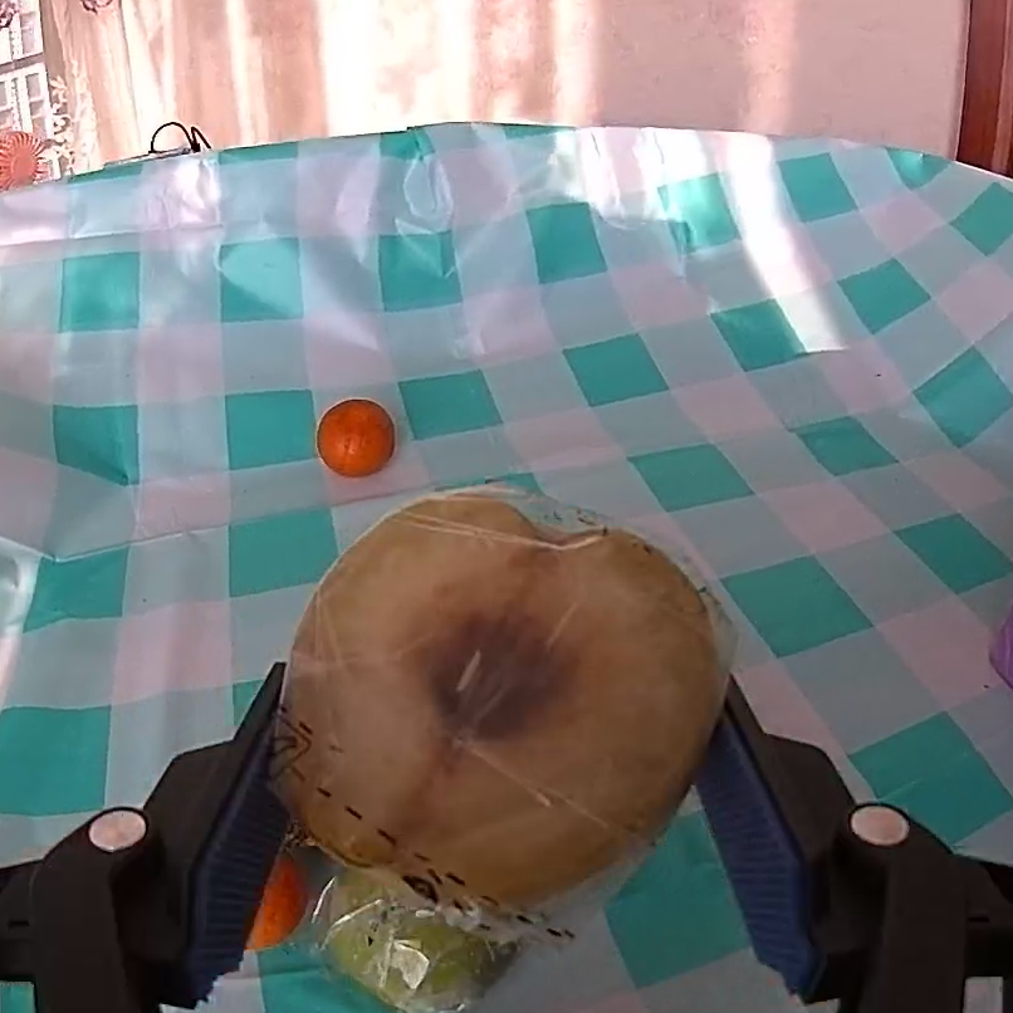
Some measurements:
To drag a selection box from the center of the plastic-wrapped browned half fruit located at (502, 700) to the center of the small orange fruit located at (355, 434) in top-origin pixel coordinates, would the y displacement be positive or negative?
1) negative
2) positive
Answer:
1)
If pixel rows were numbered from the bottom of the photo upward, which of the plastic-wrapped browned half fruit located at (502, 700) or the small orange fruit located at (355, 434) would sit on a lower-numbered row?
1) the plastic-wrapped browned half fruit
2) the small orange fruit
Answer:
1)
